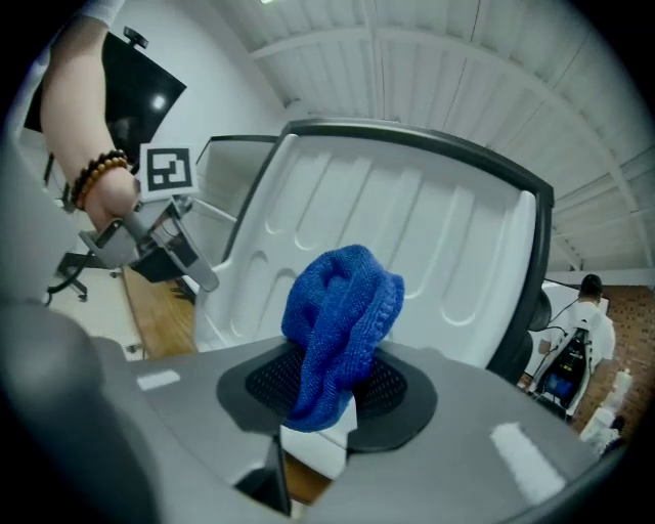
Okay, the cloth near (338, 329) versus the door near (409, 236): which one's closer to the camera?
The cloth is closest.
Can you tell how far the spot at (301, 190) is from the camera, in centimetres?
Close to 20.3 centimetres.
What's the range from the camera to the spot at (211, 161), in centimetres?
Approximately 40.3 centimetres.
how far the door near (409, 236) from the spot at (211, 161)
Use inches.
Straight line: 24.9 inches.
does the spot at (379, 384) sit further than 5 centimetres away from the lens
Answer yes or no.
yes
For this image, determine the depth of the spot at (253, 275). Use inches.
That's 8.7 inches.
